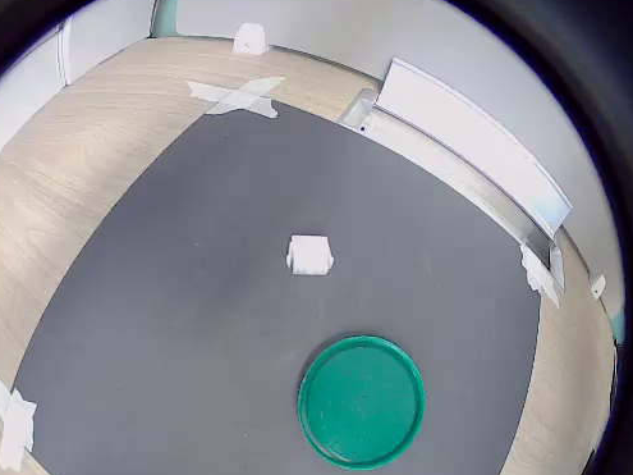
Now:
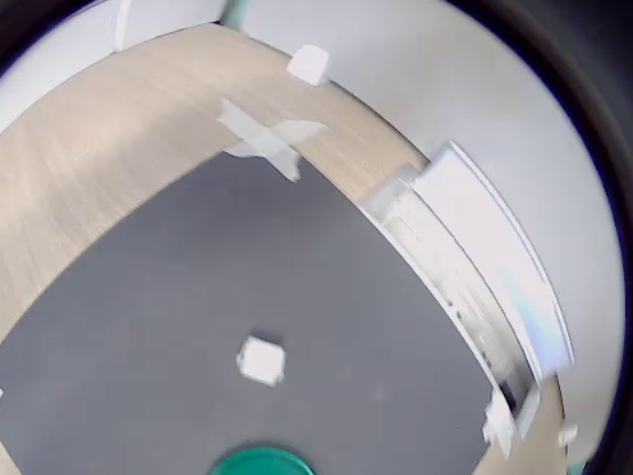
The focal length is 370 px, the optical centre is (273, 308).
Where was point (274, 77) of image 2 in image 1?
[224, 57]
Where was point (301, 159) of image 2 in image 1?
[274, 102]
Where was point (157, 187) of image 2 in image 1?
[156, 155]
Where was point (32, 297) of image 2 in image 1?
[55, 287]
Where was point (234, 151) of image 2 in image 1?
[214, 111]
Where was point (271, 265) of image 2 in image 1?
[285, 180]
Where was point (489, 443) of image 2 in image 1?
[538, 293]
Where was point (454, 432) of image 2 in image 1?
[506, 288]
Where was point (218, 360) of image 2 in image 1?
[267, 269]
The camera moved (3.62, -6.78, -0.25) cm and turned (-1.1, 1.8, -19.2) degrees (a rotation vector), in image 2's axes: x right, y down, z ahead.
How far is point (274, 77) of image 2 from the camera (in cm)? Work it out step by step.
In image 1: (224, 57)
Lens distortion: too large to triangulate
Depth ≈ 34.6 cm
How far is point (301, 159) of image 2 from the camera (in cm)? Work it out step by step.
In image 1: (274, 102)
Lens distortion: too large to triangulate
Depth ≈ 31.2 cm
